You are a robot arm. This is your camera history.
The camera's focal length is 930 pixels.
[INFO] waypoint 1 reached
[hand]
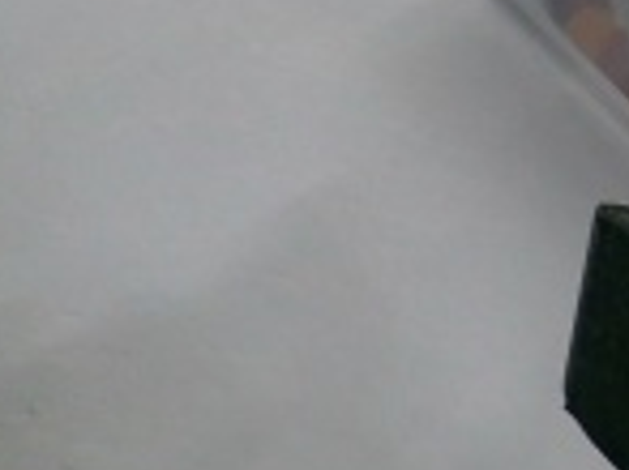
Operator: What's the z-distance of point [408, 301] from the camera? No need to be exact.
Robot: Around 146 mm.
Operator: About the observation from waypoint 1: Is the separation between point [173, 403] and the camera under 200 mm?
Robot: yes
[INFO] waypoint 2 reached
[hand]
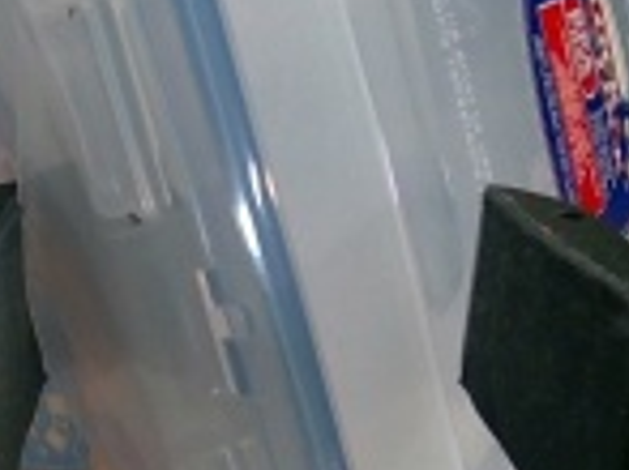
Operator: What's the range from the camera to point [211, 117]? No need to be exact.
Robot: Its depth is about 89 mm.
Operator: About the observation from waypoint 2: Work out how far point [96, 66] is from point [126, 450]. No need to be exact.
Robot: I get 44 mm.
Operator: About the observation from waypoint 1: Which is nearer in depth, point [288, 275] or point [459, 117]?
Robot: Point [288, 275] is nearer the lens.
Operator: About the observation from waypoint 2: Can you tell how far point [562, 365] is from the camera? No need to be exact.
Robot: Somewhere near 91 mm.
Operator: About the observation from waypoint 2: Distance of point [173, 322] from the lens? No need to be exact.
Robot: Looks like 94 mm.
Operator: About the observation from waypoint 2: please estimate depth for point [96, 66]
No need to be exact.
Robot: It's roughly 91 mm from the lens.
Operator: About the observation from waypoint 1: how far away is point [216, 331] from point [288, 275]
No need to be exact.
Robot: Looks like 16 mm.
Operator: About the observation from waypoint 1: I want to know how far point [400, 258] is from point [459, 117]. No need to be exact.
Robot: Around 34 mm.
